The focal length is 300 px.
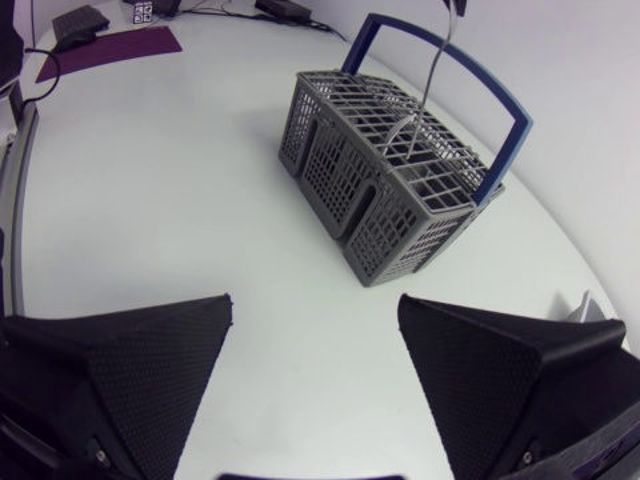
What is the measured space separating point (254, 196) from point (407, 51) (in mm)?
706

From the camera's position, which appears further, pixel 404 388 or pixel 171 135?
pixel 171 135

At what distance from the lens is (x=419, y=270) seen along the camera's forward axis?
324mm

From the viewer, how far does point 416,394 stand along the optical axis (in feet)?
0.80

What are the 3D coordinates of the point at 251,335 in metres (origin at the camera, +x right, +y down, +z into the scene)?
(-0.057, 0.080, 0.240)

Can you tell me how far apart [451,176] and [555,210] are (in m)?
0.54

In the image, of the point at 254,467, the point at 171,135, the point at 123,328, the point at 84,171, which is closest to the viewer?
the point at 123,328

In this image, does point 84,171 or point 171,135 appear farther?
point 171,135

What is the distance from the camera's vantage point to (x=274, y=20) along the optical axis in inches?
32.14

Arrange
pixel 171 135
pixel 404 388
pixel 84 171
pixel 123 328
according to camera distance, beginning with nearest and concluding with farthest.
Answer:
pixel 123 328, pixel 404 388, pixel 84 171, pixel 171 135

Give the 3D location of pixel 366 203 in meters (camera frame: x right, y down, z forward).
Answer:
(0.043, -0.034, 0.277)

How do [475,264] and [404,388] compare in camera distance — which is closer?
[404,388]

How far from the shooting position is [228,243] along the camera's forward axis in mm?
287

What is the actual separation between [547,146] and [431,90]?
1.157ft

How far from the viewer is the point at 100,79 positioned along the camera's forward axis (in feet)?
1.30

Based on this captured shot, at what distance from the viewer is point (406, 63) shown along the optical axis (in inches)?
29.34

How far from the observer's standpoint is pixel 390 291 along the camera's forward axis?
1.008 feet

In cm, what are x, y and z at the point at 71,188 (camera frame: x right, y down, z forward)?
(-28.6, -5.5, 25.8)

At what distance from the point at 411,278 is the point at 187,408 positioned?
0.949 ft

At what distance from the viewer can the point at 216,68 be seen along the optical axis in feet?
1.65

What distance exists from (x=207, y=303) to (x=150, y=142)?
0.34 metres

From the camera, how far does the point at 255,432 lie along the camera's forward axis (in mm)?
192

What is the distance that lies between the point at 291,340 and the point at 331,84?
0.863 ft
